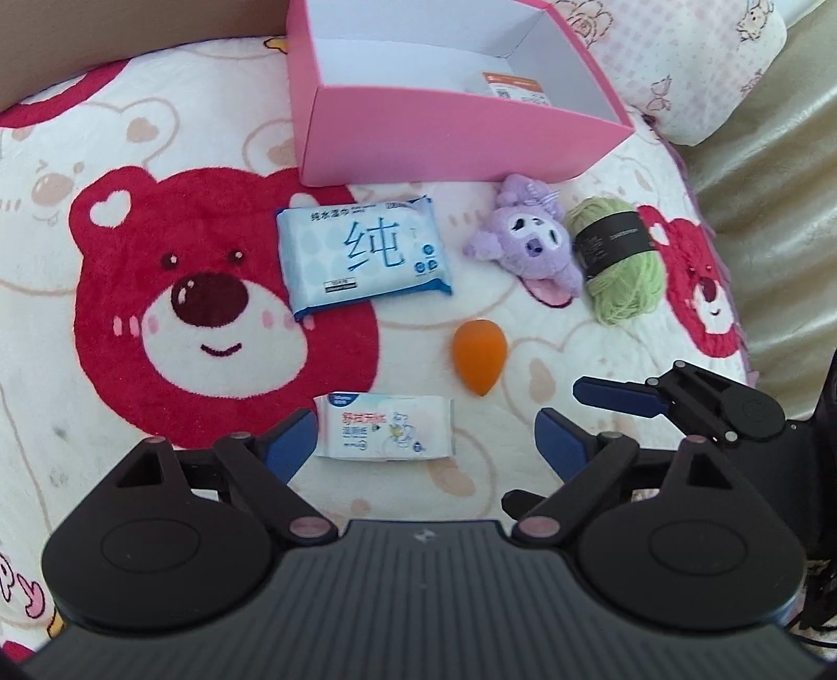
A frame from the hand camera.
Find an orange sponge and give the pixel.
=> x=479, y=356
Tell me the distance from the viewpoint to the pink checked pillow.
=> About 41.2 cm.
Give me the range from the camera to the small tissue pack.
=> About 23.8 cm.
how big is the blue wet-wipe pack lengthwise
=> About 11.9 cm.
